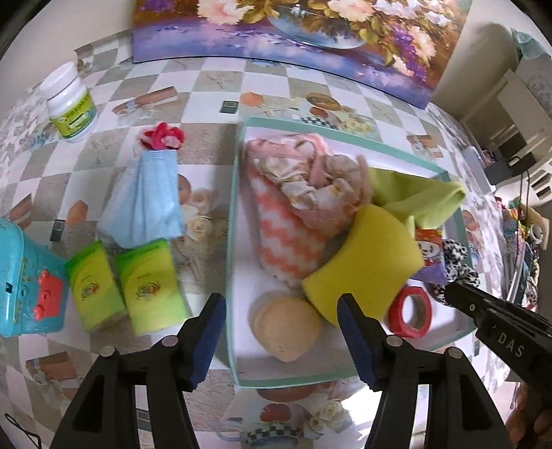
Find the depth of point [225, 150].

~21.8 cm

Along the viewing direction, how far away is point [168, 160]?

~18.2 cm

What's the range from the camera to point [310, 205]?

~15.2 cm

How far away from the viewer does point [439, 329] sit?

~19.2 cm

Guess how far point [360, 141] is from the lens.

~23.0 cm

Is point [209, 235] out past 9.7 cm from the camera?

Yes

